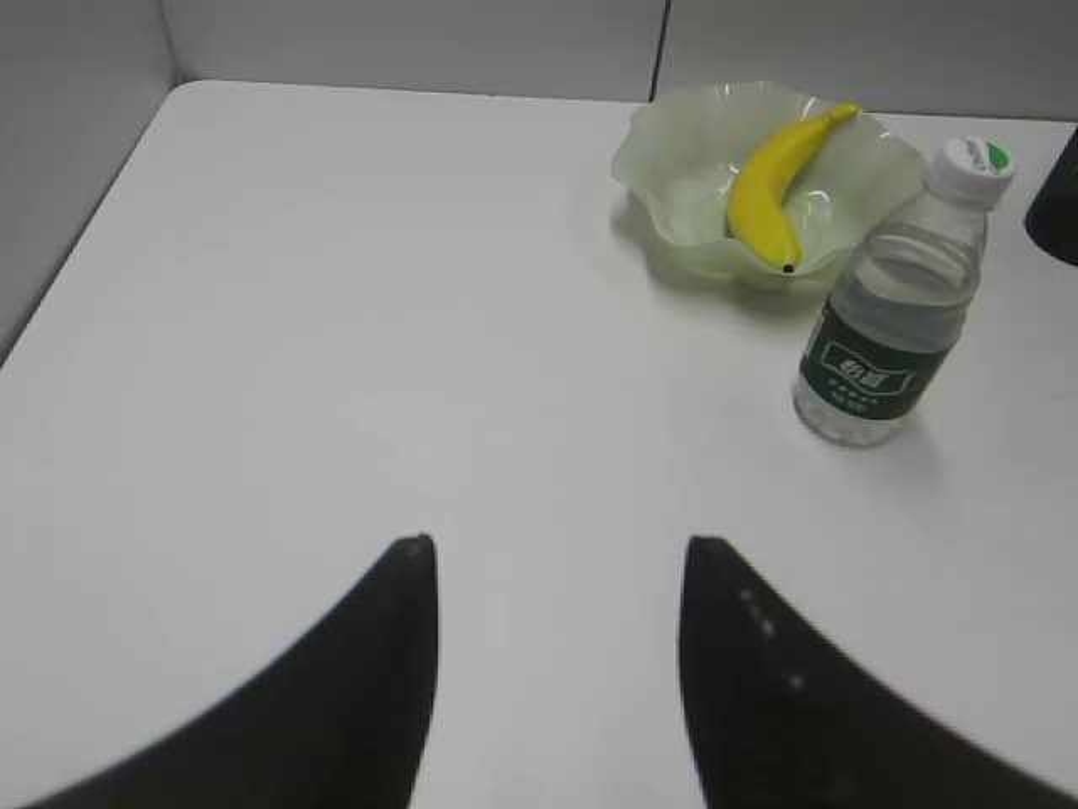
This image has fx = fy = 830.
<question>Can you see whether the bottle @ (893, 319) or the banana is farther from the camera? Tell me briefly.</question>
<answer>The banana, by depth.</answer>
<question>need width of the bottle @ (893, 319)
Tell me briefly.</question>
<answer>Probably around 58 millimetres.</answer>
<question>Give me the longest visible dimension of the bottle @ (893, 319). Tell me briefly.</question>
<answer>About 170 millimetres, I think.</answer>
